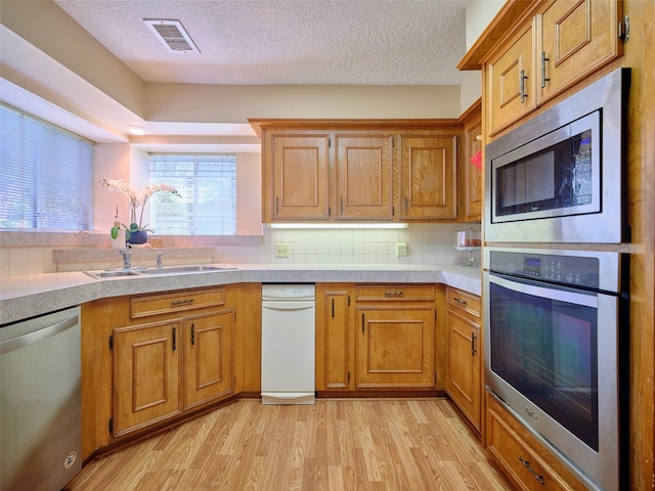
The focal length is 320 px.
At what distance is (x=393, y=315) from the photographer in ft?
7.42

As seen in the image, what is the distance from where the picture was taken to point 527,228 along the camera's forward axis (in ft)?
4.06

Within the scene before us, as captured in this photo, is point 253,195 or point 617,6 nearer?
point 617,6

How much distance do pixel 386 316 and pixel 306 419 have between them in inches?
33.6

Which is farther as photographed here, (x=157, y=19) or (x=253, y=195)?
(x=253, y=195)

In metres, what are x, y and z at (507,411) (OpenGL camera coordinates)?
(0.79, -0.73, -1.41)

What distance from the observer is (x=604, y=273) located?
89cm

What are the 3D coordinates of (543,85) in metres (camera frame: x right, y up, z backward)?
(0.79, 0.59, -1.17)

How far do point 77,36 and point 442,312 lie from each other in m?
2.84

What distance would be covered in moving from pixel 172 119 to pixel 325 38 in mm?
1365

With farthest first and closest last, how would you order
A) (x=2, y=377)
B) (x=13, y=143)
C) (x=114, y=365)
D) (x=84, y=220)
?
1. (x=84, y=220)
2. (x=13, y=143)
3. (x=114, y=365)
4. (x=2, y=377)

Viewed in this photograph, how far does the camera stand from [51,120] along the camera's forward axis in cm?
227

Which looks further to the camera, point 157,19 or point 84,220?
point 84,220

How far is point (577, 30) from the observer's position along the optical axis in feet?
3.30

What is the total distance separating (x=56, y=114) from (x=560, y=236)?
298 cm

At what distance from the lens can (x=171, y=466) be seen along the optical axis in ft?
5.24

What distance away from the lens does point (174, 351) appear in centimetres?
192

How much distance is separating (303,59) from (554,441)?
2476mm

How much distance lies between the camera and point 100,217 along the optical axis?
270 centimetres

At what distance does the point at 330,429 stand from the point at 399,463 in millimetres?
468

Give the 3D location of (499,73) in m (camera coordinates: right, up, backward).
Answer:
(0.80, 0.80, -1.47)

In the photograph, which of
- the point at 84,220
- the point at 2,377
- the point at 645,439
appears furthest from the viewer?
the point at 84,220

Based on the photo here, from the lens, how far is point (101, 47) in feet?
6.61
